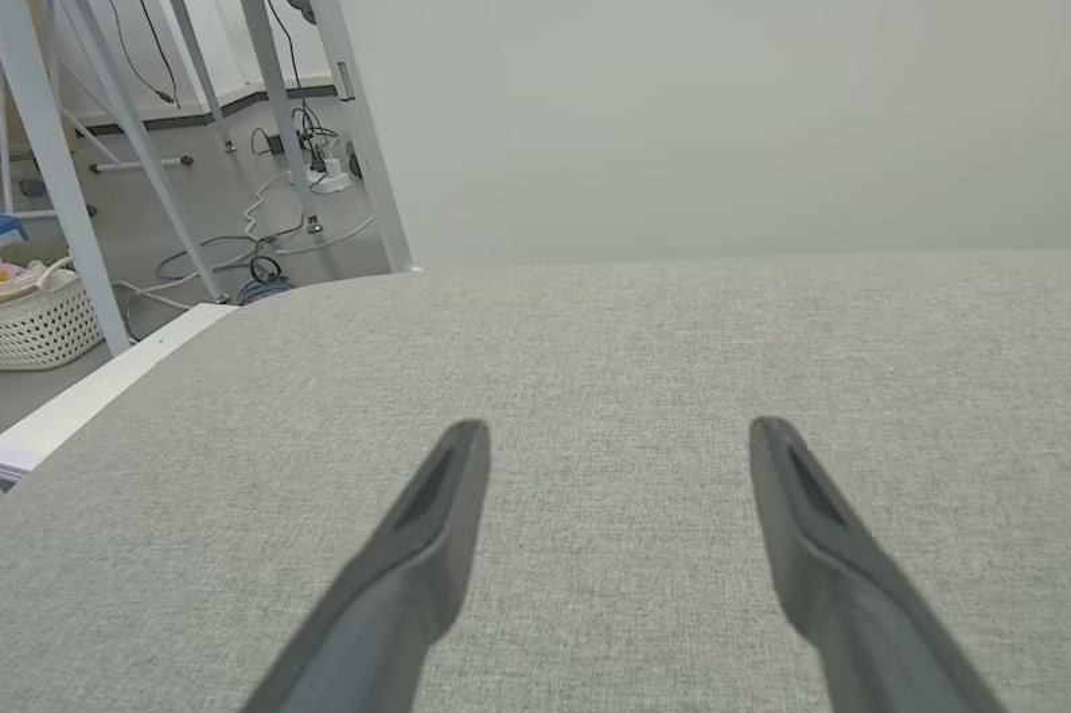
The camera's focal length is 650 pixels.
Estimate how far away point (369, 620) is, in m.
0.07
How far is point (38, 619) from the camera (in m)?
0.24
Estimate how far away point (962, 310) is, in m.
0.33
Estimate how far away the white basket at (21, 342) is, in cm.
109.4
